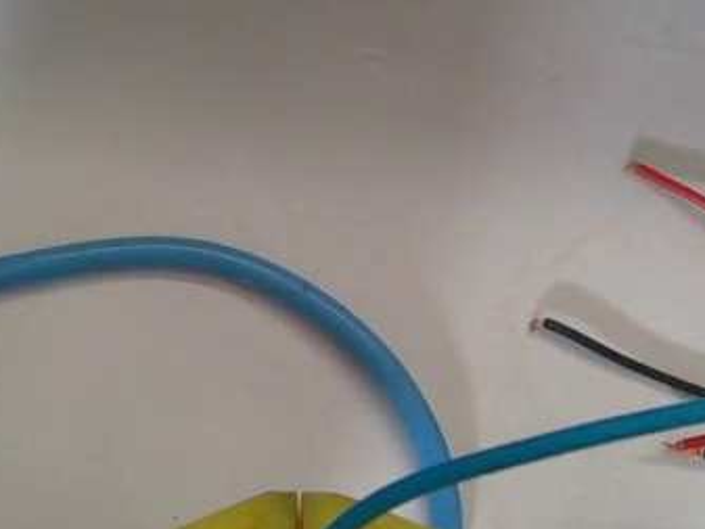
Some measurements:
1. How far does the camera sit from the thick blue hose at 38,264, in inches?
8.1 inches
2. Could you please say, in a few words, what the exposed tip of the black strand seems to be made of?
Copper-coloured metal
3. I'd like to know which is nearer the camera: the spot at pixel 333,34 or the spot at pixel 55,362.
the spot at pixel 55,362
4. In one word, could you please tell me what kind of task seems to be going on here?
Wiring
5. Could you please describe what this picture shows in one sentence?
Blue cables or tubes curve across a pale surface, with thin red and black strands on the right and yellow gripper tips at the bottom edge.
